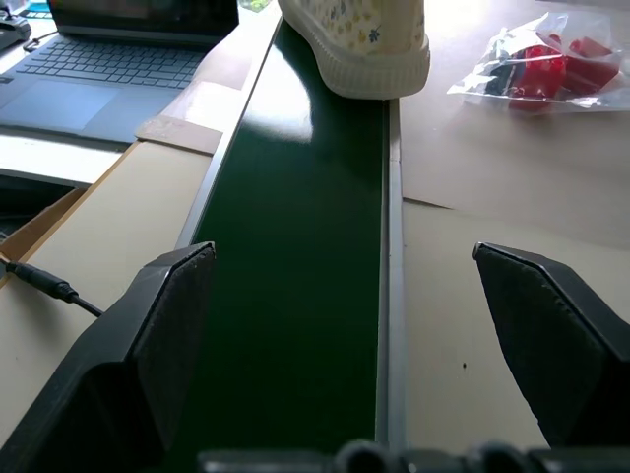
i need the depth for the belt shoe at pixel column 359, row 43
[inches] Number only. 8
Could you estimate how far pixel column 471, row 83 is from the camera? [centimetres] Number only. 32
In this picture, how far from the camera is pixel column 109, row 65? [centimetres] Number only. 52
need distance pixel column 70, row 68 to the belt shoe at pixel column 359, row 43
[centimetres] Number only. 48
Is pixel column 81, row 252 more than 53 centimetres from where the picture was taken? No
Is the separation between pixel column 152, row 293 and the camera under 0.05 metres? No
